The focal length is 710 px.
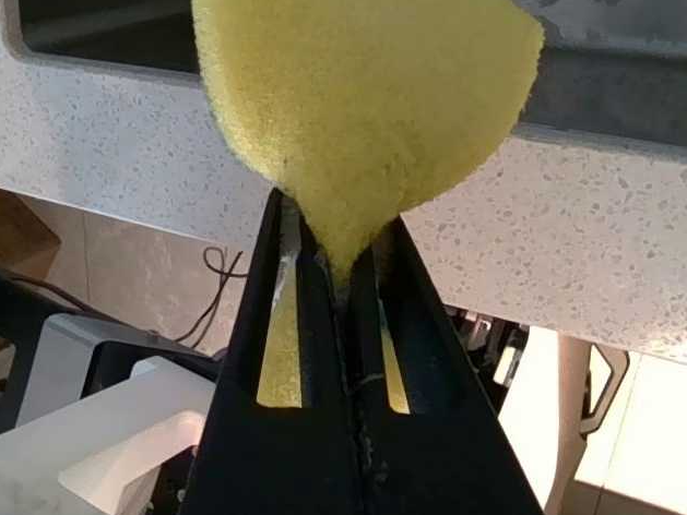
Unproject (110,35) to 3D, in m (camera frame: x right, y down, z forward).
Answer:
(-0.174, -0.167, 0.507)

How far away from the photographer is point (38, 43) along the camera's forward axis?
1.530ft

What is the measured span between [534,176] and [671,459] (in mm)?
1115

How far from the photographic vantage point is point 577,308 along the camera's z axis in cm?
37.3

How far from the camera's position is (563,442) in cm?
111.3

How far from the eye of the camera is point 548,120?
368 millimetres

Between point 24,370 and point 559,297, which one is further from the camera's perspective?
point 24,370

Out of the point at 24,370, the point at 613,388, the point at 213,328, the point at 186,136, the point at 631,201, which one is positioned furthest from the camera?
the point at 213,328

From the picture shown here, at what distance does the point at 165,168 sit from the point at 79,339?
0.582 ft

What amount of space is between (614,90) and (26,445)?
38.4cm

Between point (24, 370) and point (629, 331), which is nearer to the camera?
point (629, 331)

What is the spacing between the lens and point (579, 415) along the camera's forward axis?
1123 mm

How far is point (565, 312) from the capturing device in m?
0.376

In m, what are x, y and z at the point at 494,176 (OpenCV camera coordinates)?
(0.074, -0.041, 0.362)

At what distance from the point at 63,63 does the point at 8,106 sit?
0.061m

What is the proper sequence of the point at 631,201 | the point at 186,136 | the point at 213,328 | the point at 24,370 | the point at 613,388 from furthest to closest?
the point at 213,328 > the point at 613,388 > the point at 24,370 > the point at 186,136 > the point at 631,201

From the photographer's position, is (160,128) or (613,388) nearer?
(160,128)

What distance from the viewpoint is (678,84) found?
17.68 inches

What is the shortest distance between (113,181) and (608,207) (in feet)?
0.974

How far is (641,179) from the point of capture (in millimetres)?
339

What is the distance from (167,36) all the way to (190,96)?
0.140 metres

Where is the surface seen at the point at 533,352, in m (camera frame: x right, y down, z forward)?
(0.272, 0.138, 1.077)

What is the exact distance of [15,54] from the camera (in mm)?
452
